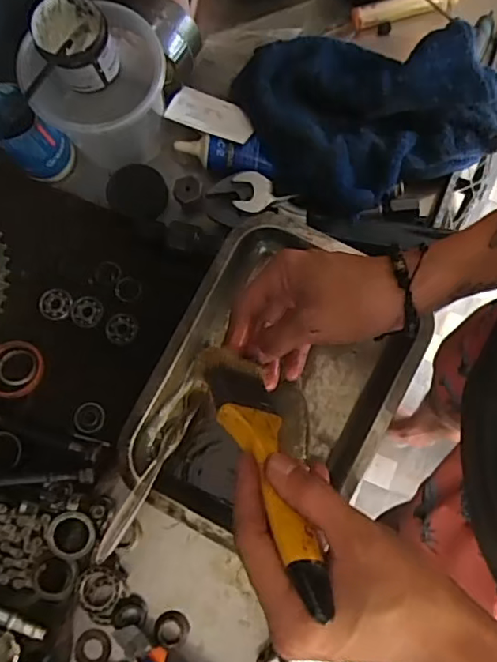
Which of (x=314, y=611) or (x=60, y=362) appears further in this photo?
(x=60, y=362)

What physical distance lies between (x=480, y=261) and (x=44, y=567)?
1.361 feet

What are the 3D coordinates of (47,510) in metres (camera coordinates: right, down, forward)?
(-0.166, 0.148, 0.473)

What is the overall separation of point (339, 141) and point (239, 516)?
33.5 cm

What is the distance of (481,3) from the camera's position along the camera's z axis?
55.1 centimetres

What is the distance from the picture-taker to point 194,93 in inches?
20.69

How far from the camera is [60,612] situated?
47.0 centimetres

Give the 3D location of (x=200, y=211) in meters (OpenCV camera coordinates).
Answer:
(-0.046, -0.116, 0.527)

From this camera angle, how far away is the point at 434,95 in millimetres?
488

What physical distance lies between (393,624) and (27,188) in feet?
1.537

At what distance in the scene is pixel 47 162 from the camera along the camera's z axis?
499mm

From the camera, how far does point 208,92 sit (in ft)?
1.777

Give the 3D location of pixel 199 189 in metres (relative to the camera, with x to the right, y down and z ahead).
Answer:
(-0.045, -0.132, 0.503)

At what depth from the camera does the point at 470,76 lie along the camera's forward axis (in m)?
0.487

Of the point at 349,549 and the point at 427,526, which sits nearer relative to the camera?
the point at 349,549

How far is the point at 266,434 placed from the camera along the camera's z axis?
0.346m

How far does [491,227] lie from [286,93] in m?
0.263

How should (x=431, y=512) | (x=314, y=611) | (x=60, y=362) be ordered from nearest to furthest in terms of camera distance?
(x=314, y=611), (x=60, y=362), (x=431, y=512)

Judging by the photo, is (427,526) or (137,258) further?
(427,526)

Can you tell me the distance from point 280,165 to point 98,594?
1.299 ft

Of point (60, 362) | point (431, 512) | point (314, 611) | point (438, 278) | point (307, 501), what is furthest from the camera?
point (431, 512)

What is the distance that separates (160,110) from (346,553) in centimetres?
40.1

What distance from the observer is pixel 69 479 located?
18.68 inches
